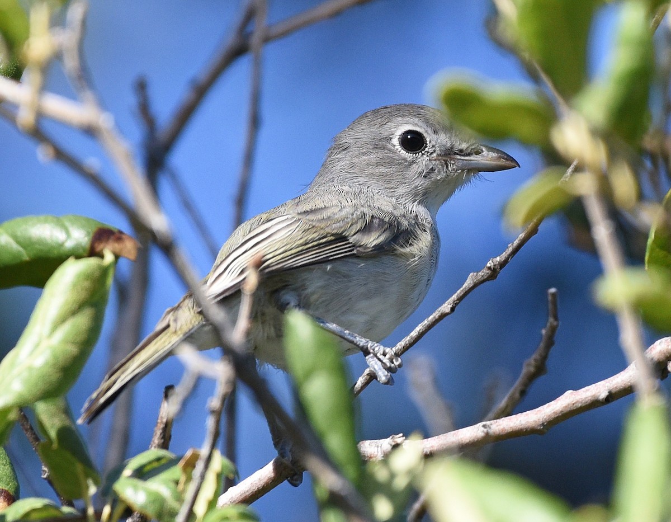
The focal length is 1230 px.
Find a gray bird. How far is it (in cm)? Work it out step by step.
Position in the image: (334, 245)
Endpoints: (79, 419), (478, 144)
Span in the image = √((478 − 79)² + (419 − 144)²) = 485 px
Real span ≈ 9.9 cm
Depth = focal length × real span / span in the image = 1230 × 9.9 / 485 = 25.1 cm
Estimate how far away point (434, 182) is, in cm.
28.1
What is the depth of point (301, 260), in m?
0.238
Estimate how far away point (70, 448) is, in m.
0.155
